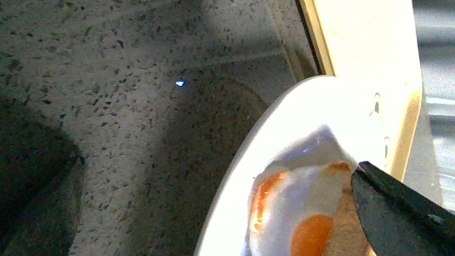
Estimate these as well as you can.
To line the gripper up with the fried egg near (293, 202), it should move 4 cm to the right and 4 cm down.
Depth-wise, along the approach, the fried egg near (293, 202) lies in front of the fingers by 3 cm.
